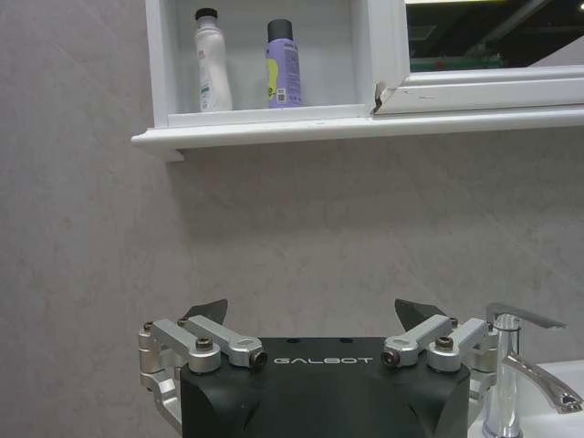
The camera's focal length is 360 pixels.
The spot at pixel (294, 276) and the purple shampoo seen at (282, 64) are 12.0 inches apart.
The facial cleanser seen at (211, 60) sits 18.8 inches from the camera.
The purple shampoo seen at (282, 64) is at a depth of 18.3 inches.
